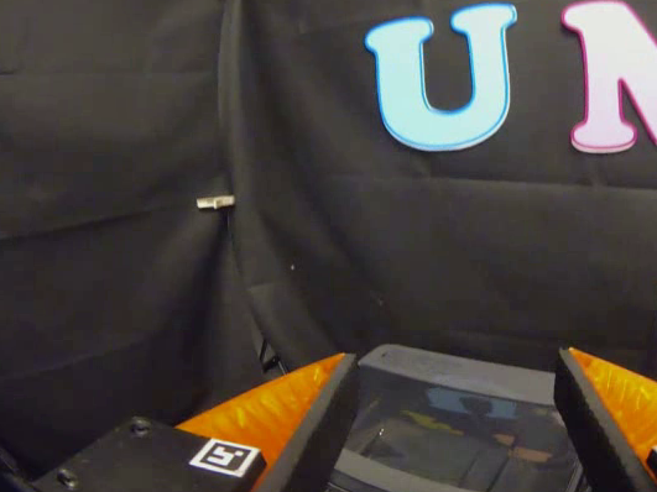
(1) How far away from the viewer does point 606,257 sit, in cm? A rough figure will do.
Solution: 60 cm
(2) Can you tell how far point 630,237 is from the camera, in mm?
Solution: 563 mm
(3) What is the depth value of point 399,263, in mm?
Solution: 917 mm
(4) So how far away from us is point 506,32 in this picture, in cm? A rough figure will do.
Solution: 58 cm
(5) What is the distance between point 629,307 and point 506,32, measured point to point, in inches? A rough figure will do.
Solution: 25 in
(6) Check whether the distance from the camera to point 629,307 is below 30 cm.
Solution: no
